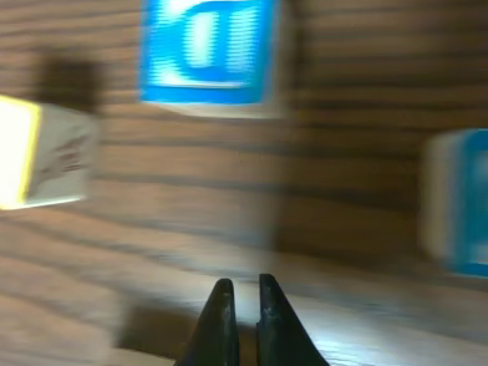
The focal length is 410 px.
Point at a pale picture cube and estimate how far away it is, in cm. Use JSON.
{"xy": [19, 143], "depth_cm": 11.2}
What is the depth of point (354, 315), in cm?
11.5
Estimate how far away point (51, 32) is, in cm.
14.5
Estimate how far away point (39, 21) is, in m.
0.15
